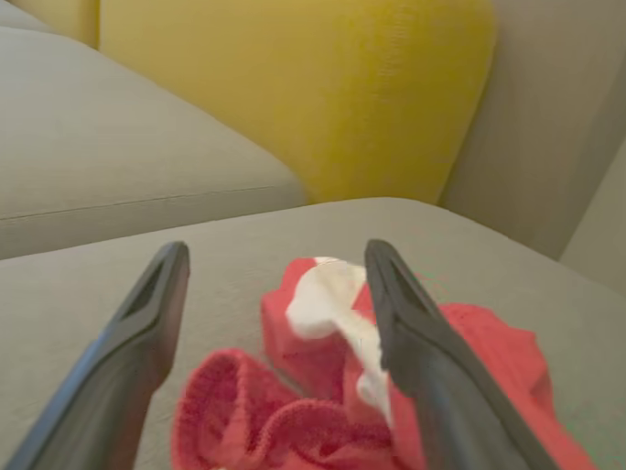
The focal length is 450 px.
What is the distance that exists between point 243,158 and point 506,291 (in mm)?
400

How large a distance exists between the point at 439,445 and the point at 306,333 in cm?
12.1

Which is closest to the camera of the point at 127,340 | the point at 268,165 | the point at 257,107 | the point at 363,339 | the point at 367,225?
the point at 127,340

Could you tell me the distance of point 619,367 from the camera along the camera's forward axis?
1.161 feet

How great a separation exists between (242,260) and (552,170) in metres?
0.653

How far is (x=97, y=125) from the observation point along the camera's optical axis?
58.4 cm

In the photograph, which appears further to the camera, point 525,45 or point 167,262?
point 525,45

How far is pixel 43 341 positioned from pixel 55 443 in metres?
0.198

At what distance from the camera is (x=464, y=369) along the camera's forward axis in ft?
0.241

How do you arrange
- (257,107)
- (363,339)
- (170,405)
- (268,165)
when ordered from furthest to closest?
(257,107)
(268,165)
(170,405)
(363,339)

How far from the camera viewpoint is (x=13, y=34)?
1.019 meters

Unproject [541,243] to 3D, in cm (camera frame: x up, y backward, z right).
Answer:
(-1.4, -85.0, 41.5)

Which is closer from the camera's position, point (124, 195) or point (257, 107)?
point (124, 195)

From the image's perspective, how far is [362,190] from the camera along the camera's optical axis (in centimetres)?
74.0

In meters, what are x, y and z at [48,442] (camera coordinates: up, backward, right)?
(-0.029, -0.060, -0.037)

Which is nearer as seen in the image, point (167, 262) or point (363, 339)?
point (167, 262)

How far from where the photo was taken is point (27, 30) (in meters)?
1.118

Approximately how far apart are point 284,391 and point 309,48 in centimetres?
64.3

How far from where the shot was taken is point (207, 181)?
1.869 feet

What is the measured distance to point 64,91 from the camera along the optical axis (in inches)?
27.13

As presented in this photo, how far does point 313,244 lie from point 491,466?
13.63 inches

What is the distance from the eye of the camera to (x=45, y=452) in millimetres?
59

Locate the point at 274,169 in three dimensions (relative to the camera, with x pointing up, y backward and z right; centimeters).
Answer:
(10.0, -68.2, -6.0)
